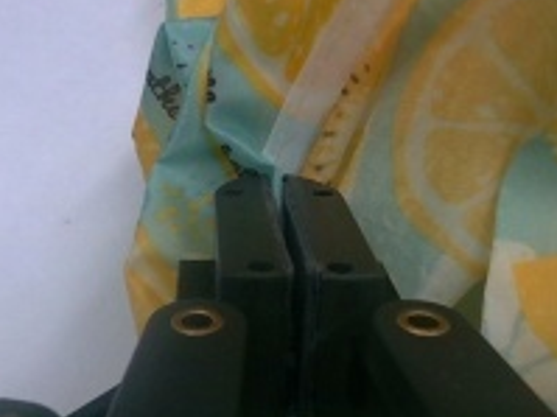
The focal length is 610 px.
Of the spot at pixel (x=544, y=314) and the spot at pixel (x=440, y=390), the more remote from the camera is the spot at pixel (x=544, y=314).
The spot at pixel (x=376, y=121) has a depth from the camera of 128 millimetres.
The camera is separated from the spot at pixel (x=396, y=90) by 130 millimetres.
